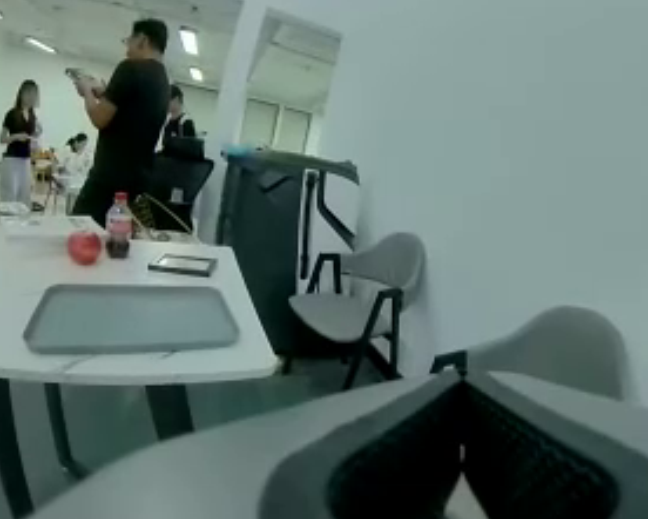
Which one is closer to the lens, the spot at pixel (207, 212) or the spot at pixel (280, 240), in this image? Reply in plain English. -> The spot at pixel (280, 240) is the nearer one.
Figure out whether the spot at pixel (632, 19) or the spot at pixel (250, 179) is nearer the camera. Reply in plain English. -> It looks like the spot at pixel (632, 19) is nearer.
Find the distance between the spot at pixel (250, 179) and the spot at pixel (280, 240). Reply in plain English. -> The distance is about 0.33 m.
Measure the spot at pixel (632, 19) to the spot at pixel (393, 271), straight line. Reply in plain English. -> 1.41 m
